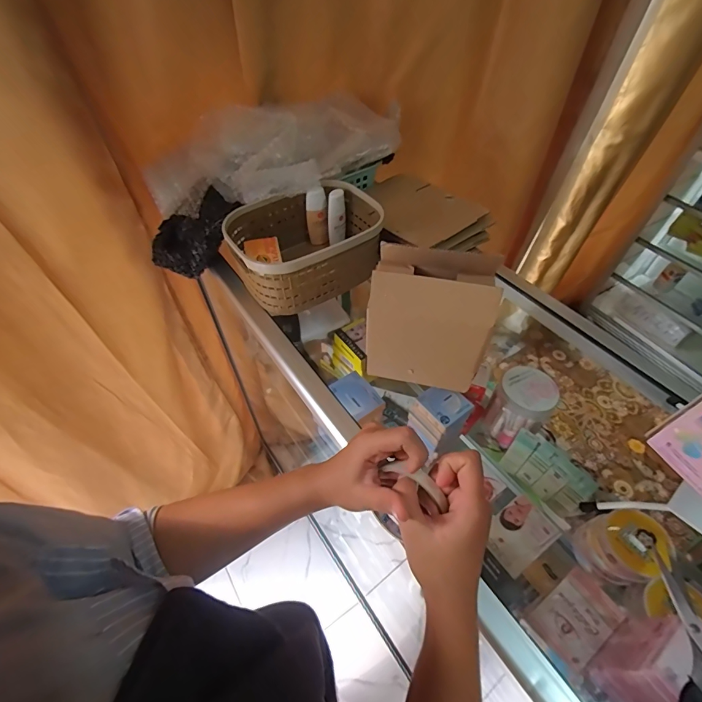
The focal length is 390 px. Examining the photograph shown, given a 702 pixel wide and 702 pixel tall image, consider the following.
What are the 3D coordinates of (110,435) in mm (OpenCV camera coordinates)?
(-505, 177, 812)

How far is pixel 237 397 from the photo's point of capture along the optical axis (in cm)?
118.8

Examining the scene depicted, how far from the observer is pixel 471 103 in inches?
29.87

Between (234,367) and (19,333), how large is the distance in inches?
21.25

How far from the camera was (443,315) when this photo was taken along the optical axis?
1.306 ft

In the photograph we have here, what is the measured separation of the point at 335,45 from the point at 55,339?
69.5 cm

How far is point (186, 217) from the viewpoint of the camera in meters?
0.616

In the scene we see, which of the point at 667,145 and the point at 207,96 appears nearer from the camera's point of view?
the point at 207,96

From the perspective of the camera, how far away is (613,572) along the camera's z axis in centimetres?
50.5

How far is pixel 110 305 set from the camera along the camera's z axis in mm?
709

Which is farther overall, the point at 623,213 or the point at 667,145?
the point at 623,213

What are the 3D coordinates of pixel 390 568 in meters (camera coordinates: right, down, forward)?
(0.128, 0.704, 1.254)

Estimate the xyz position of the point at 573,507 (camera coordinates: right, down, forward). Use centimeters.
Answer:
(32.9, 23.2, 57.3)

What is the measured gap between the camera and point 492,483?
0.607 m

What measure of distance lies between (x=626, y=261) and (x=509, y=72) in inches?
59.60

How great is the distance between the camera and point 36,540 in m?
0.258

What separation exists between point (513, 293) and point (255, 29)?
1.899 feet

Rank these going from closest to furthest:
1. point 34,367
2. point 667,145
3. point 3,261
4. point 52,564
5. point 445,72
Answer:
point 52,564 < point 3,261 < point 34,367 < point 445,72 < point 667,145

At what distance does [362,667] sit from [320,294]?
115.4cm

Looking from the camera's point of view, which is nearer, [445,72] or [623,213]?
[445,72]

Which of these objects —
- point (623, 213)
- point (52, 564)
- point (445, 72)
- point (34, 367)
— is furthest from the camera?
point (623, 213)

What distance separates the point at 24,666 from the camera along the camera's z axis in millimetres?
183

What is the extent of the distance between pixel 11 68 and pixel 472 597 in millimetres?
756
